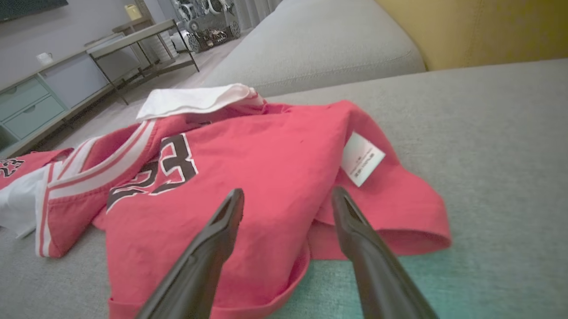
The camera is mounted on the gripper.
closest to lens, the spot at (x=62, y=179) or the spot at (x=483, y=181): spot at (x=483, y=181)
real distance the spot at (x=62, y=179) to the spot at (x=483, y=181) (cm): 34
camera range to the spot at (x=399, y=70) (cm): 44
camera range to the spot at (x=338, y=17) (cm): 63
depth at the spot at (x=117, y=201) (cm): 16
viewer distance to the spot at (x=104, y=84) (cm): 203
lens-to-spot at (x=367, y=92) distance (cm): 26
